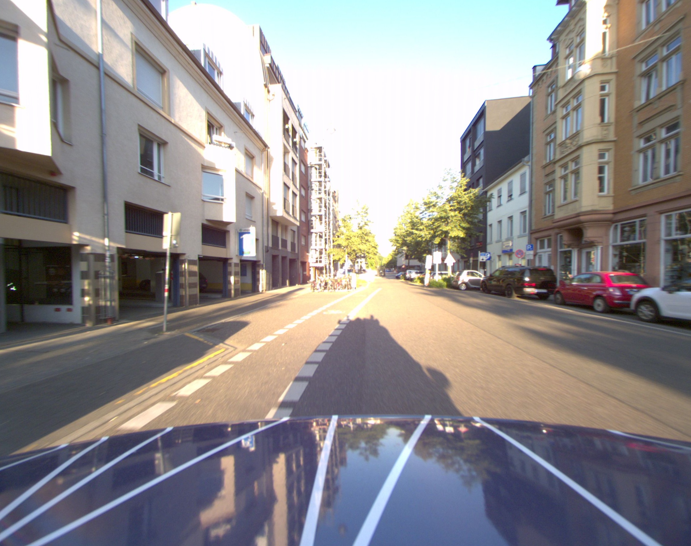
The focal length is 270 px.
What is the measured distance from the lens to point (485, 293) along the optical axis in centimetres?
1760

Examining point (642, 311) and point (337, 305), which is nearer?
point (642, 311)

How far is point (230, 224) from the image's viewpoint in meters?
13.6

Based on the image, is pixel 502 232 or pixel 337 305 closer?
pixel 337 305

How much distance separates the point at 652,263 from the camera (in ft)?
41.7

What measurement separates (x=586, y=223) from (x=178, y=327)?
19.6 m

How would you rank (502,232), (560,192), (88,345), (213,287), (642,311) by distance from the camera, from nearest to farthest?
1. (88,345)
2. (642,311)
3. (560,192)
4. (213,287)
5. (502,232)

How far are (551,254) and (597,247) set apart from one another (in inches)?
185

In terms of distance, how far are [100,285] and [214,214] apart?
6209 mm

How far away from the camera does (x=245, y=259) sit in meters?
17.2

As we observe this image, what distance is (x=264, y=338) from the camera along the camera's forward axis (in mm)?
7020

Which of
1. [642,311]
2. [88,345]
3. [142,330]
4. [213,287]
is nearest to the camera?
[88,345]

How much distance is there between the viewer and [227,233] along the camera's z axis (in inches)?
587

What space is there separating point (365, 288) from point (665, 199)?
1698 centimetres

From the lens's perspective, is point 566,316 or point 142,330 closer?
point 142,330

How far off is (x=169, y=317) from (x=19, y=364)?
4.72m

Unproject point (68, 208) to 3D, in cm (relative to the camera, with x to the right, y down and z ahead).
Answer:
(-735, -169, 699)

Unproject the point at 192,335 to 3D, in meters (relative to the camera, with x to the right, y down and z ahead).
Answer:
(-4.25, 1.72, 7.39)

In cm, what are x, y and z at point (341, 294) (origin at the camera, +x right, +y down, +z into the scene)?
(-37, 146, 1843)

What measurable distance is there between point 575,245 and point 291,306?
55.5 feet

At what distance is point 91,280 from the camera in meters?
7.39

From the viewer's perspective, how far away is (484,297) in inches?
617

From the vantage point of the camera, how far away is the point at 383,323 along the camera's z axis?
29.1ft
